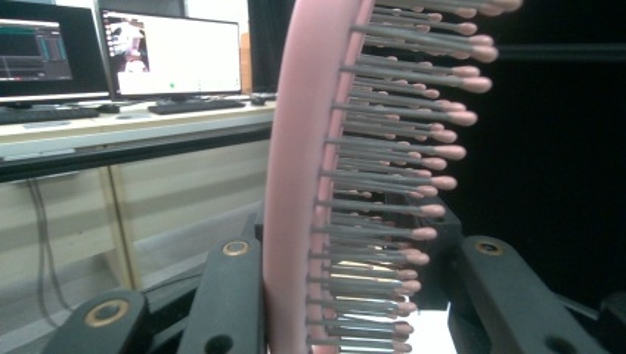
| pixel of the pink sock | no pink sock in view |
| brush pixel | [310, 183] |
